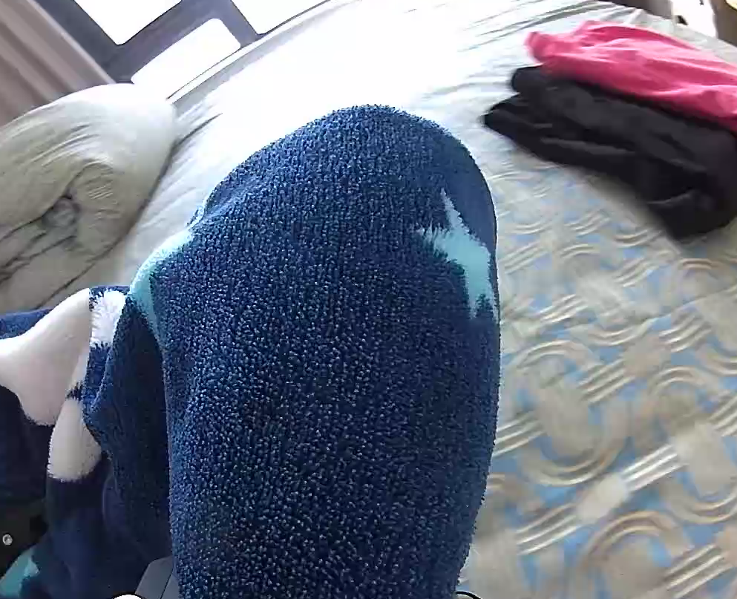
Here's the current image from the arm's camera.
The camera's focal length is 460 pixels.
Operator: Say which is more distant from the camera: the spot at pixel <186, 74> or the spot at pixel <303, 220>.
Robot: The spot at pixel <186, 74>.
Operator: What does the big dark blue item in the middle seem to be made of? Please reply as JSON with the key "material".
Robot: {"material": "soft, fluffy fabric"}
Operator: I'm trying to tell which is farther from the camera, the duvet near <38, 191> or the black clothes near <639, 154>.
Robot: The duvet.
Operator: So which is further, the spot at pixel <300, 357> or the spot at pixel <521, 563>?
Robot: The spot at pixel <521, 563>.
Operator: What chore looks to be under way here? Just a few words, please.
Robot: Folding or tidying laundry
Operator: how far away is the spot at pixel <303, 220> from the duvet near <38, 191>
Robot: About 86.7 cm.
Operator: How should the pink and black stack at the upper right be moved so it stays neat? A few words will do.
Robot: Lift it from underneath, keeping it level
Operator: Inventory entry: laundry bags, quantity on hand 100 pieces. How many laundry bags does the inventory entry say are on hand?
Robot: The entry lists 100 pieces on hand.
